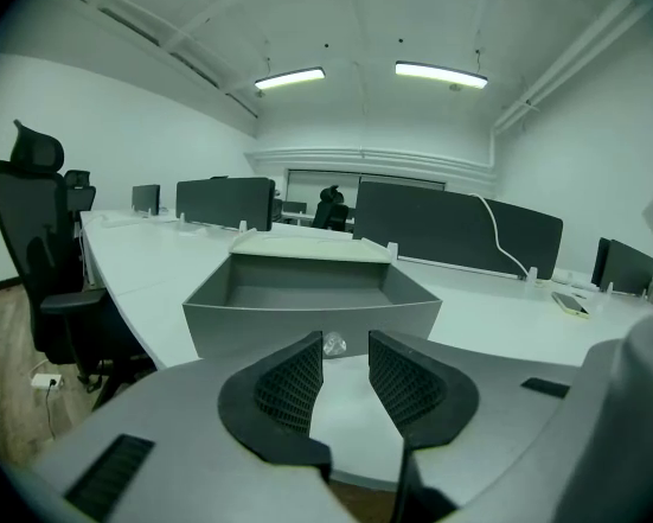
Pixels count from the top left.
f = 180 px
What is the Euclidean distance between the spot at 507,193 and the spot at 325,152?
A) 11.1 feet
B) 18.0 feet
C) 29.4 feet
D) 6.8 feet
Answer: A
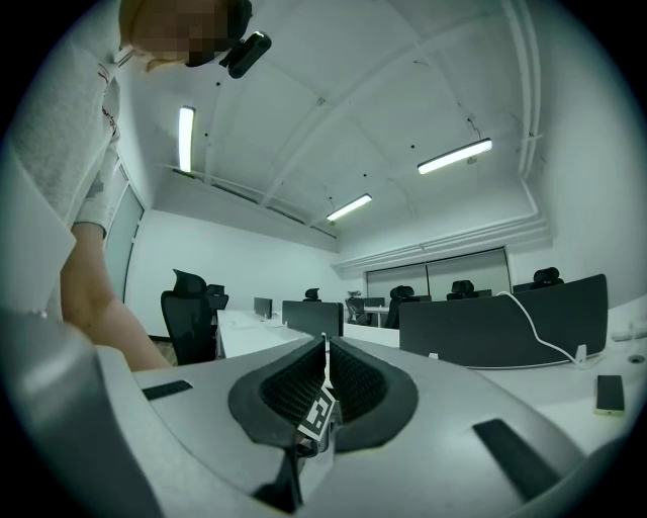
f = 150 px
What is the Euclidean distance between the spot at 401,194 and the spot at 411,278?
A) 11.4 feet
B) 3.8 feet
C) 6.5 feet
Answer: C
